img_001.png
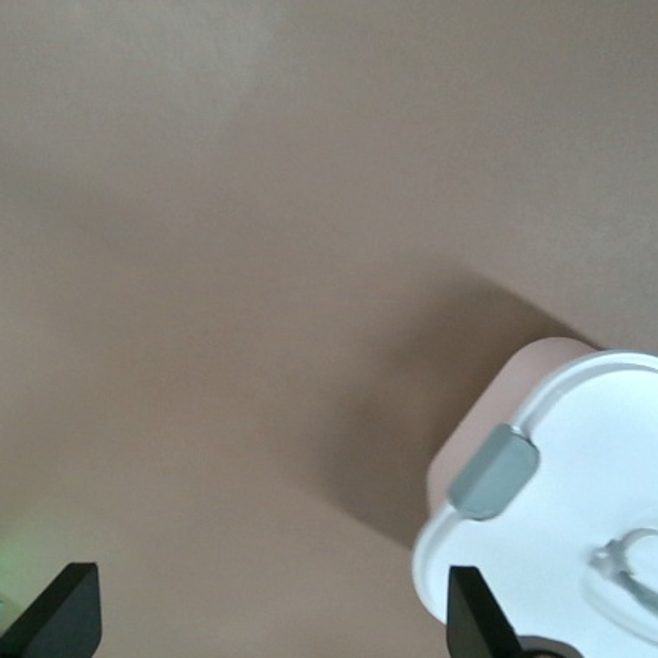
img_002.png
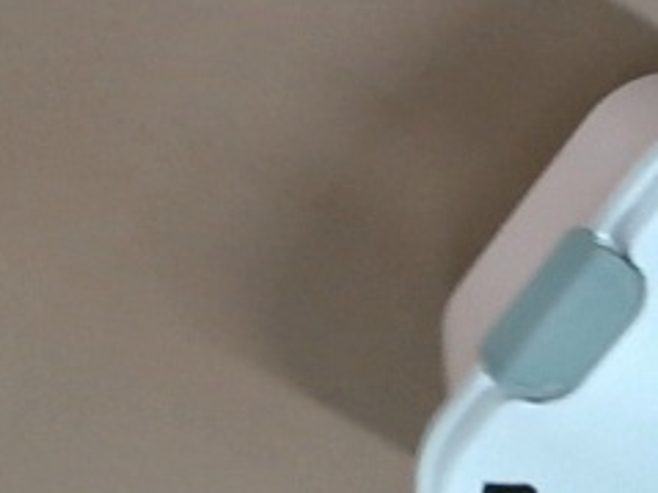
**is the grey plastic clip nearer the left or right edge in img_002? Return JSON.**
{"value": "right"}

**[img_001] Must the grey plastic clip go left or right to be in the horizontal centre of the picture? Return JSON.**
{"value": "left"}

